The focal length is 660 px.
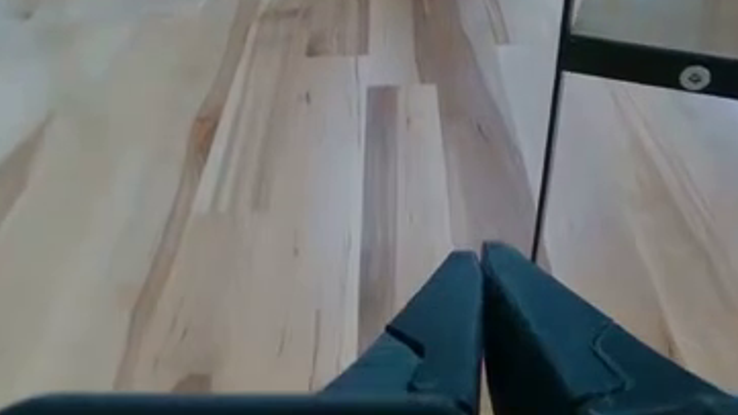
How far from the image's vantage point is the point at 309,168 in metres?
0.367

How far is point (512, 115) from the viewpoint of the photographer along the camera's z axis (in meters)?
0.393

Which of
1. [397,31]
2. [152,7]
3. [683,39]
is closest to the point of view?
[683,39]

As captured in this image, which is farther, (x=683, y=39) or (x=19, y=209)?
(x=19, y=209)

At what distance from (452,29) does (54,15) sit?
30.8 centimetres

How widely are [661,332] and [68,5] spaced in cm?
49.4

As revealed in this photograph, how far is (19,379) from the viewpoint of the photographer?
11.02 inches

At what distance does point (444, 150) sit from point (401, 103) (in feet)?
0.176

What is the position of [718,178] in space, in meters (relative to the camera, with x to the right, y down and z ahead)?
(0.187, -0.015, 0.340)

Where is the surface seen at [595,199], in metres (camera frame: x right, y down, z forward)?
(0.117, -0.004, 0.335)

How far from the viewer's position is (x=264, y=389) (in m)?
0.270

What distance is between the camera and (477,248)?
0.317 m

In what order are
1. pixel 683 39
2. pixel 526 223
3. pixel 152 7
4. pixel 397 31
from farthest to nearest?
pixel 152 7 > pixel 397 31 > pixel 526 223 > pixel 683 39

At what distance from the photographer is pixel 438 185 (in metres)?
0.351

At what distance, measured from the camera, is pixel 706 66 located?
0.535 feet

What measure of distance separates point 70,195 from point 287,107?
0.426 ft

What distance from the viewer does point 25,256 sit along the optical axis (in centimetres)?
33.1

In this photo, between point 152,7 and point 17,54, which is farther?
point 152,7

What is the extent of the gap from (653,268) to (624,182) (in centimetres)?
5.9

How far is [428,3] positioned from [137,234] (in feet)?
0.946

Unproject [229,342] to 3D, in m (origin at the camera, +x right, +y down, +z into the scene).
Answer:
(-0.057, 0.056, 0.287)

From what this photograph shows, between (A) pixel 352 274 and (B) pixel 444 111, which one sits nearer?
(A) pixel 352 274

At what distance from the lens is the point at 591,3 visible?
0.185 metres
